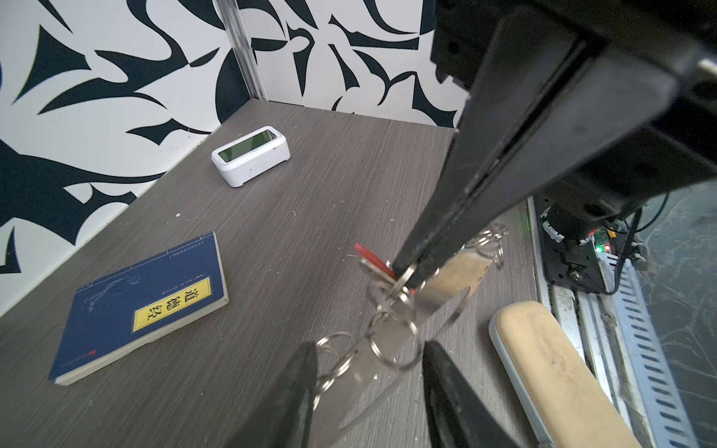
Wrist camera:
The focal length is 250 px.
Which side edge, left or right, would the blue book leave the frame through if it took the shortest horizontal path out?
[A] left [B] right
A
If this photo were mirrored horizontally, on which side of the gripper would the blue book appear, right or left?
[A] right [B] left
A
